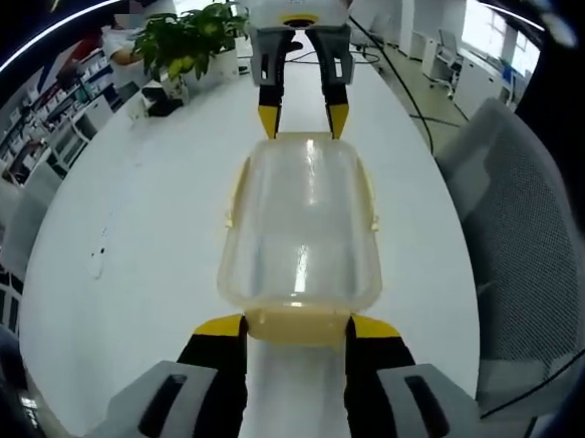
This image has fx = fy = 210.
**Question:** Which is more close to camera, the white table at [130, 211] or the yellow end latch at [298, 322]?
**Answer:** the yellow end latch

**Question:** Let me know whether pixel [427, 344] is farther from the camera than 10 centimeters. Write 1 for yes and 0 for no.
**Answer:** 1

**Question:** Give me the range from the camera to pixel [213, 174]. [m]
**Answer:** approximately 0.326 meters

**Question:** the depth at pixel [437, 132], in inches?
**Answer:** approximately 63.7 inches

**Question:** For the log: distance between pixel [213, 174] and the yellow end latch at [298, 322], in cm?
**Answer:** approximately 28.4 centimeters

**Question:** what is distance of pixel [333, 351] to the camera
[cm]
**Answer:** approximately 18.1 centimeters

